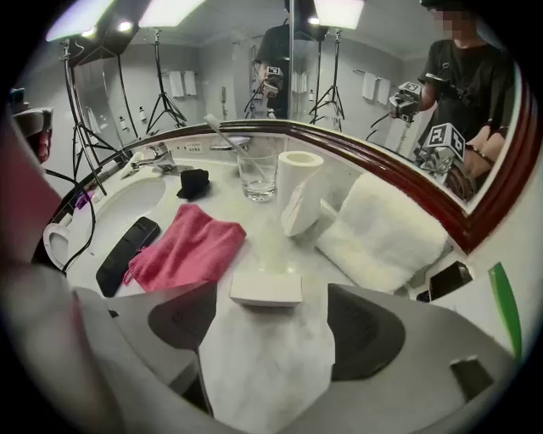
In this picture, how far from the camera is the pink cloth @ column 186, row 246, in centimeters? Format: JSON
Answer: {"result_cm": 16.1}
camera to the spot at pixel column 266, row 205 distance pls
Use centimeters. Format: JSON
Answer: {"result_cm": 25.1}
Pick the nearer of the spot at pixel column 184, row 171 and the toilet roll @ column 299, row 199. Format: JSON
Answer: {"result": "toilet roll @ column 299, row 199"}
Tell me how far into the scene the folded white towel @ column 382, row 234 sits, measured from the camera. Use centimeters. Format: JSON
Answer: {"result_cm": 11.9}
